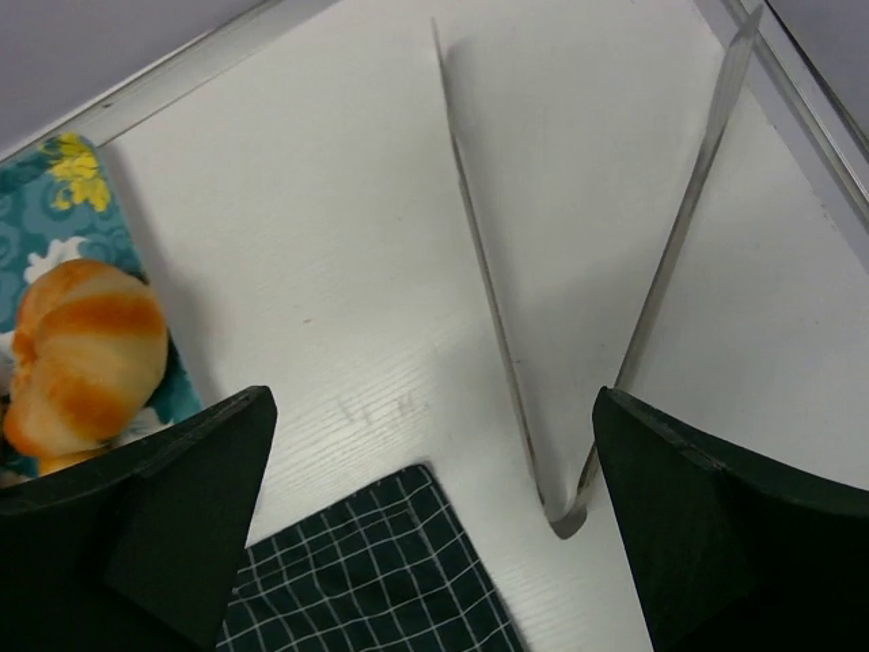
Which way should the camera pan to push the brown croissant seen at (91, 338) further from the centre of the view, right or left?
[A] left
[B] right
B
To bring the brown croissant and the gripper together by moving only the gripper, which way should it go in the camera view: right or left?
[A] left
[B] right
A
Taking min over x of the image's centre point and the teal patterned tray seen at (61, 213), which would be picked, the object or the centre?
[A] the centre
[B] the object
B
